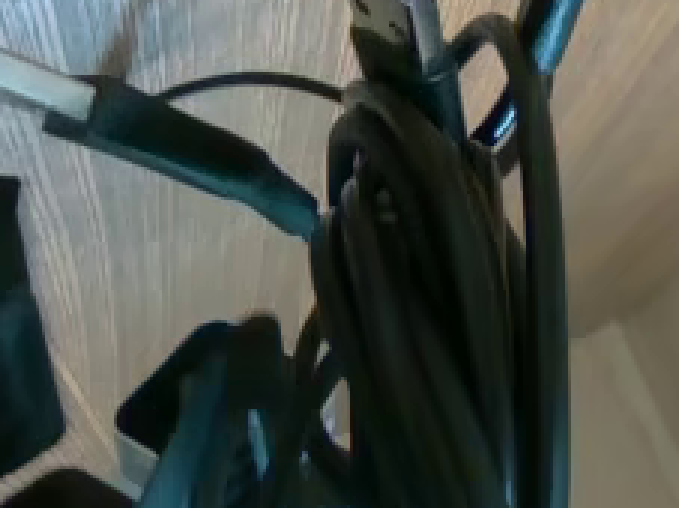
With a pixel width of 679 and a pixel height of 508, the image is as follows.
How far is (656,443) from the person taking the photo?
1.001 m

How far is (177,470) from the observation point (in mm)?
138

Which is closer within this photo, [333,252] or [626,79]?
[333,252]

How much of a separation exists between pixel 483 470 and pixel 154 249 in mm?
327

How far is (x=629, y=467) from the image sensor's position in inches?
39.11

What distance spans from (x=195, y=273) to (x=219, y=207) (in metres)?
0.060

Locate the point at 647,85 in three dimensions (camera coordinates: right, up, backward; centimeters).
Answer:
(14.4, 7.9, -43.7)

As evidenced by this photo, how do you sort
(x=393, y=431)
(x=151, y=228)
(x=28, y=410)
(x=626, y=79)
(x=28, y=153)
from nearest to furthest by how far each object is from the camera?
(x=393, y=431)
(x=28, y=410)
(x=28, y=153)
(x=151, y=228)
(x=626, y=79)

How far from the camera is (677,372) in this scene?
94.5 cm

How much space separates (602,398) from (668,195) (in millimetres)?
444

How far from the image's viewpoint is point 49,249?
368 millimetres

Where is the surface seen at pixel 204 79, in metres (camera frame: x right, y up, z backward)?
(-0.038, 0.052, -0.302)

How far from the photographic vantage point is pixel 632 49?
39.6cm

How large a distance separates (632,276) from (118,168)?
1.915 feet

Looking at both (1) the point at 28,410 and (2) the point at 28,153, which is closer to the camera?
(1) the point at 28,410

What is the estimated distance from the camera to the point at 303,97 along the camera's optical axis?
1.092 feet

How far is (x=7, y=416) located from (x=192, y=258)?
8.89 inches

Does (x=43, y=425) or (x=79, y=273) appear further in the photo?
(x=79, y=273)

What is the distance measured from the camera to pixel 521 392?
0.293 feet

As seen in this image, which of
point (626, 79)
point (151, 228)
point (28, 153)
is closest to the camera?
point (28, 153)

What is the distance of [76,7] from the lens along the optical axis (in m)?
0.254

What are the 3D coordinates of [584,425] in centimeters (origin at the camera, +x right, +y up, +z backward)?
(26.2, -18.4, -100.8)
